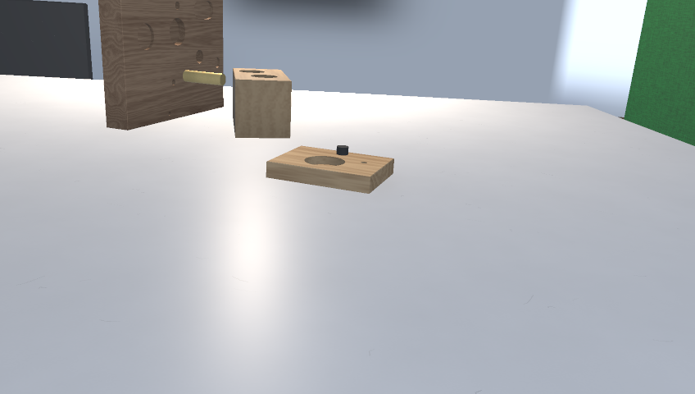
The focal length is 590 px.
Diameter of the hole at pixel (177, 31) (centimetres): 3.0
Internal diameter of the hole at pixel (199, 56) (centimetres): 1.6
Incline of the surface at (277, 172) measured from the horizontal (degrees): 90
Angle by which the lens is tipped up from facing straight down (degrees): 73
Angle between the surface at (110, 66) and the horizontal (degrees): 90
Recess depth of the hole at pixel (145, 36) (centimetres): 0.3
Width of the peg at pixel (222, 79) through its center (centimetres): 1.4
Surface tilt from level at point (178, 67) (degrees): 90
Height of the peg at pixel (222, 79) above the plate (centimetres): 5.0
